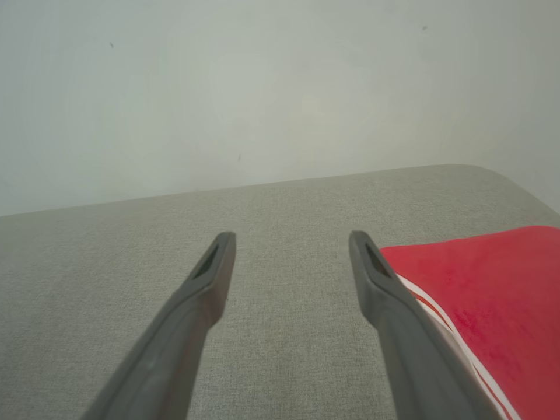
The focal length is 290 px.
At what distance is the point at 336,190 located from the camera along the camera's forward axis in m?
0.404

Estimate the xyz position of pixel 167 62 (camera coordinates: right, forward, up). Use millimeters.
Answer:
(-198, 515, 260)

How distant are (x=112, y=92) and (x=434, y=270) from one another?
1.989 feet

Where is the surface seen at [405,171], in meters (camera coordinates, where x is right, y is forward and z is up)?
(0.198, 0.440, 0.061)

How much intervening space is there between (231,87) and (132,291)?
0.393 metres

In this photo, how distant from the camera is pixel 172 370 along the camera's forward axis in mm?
62

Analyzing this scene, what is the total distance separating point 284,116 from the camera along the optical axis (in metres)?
0.547

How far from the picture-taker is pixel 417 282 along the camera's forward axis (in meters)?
0.218

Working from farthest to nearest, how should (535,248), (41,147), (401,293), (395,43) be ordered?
(41,147), (395,43), (535,248), (401,293)

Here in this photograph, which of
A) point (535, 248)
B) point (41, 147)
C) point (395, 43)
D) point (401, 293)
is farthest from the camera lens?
point (41, 147)

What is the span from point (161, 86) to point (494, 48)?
0.593 m

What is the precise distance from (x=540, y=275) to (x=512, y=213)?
154 millimetres

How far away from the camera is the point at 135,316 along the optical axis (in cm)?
25.8

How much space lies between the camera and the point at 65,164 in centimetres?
63.0

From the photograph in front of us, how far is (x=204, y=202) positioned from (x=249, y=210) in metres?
0.082

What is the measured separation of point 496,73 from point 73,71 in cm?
76.4

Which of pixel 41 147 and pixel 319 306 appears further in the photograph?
pixel 41 147

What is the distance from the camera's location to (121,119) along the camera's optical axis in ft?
1.882

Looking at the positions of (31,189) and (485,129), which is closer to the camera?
(485,129)

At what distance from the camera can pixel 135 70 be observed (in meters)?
0.526

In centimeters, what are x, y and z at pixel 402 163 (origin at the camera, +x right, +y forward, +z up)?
(25.3, 57.6, 9.7)

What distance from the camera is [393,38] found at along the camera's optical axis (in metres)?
0.464
